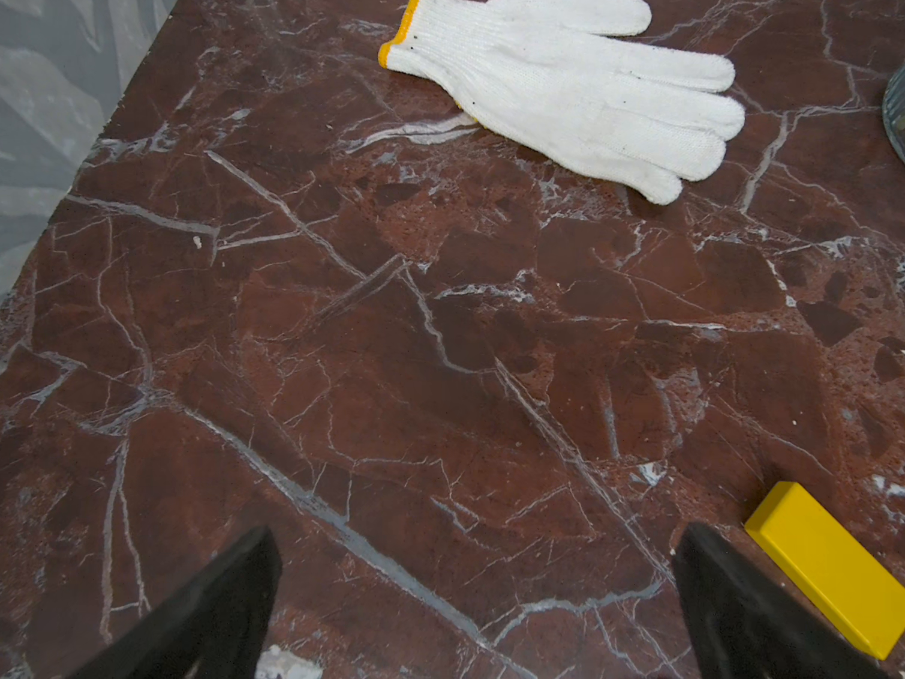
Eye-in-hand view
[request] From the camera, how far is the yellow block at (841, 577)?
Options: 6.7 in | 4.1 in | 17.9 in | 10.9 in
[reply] 6.7 in
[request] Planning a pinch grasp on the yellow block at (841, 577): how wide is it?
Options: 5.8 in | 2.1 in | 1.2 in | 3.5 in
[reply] 1.2 in
